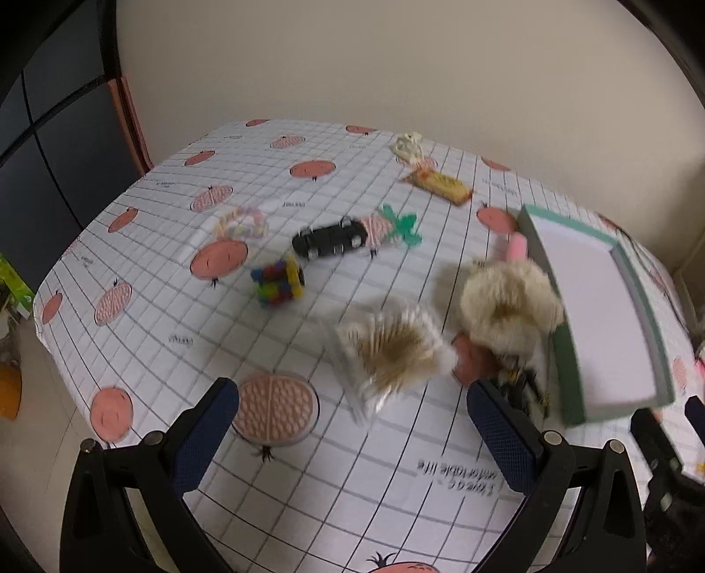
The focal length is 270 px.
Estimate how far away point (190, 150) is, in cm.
49.4
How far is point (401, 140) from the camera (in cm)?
40.4
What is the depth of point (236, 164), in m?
0.419
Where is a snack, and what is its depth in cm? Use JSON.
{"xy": [449, 187], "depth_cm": 32.7}
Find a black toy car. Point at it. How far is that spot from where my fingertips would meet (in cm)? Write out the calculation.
Where the fingertips would meet: at (351, 374), depth ≈ 13.1 cm
Black toy car: at (346, 235), depth ≈ 26.2 cm
Forward = object depth − fingertip depth = 26.2 − 13.1 = 13.1 cm
Right of the fingertips ≈ -0.5 cm
Down from the fingertips ≈ -10.2 cm
Distance = √(forward² + right² + down²) = √(13.1² + (-0.5)² + (-10.2)²) = 16.6 cm
